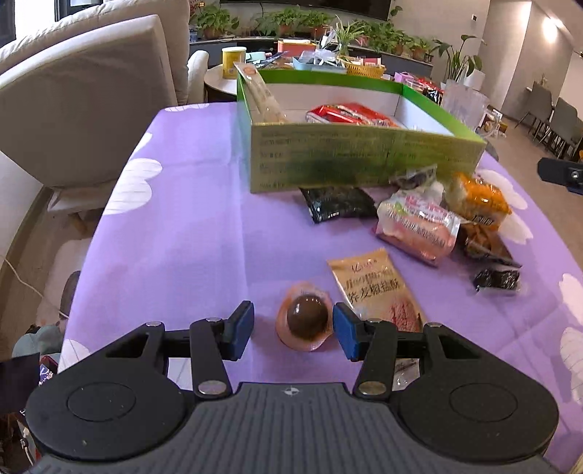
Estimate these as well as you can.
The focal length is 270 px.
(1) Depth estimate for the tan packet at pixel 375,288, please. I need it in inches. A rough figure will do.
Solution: 7 inches
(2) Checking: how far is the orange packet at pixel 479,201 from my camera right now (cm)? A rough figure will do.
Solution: 23 centimetres
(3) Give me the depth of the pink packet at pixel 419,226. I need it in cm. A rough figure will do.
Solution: 20 centimetres
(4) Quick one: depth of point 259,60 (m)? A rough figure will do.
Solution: 0.90 metres
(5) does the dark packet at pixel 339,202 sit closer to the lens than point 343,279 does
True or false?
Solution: false
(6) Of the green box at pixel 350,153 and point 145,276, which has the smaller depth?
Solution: point 145,276
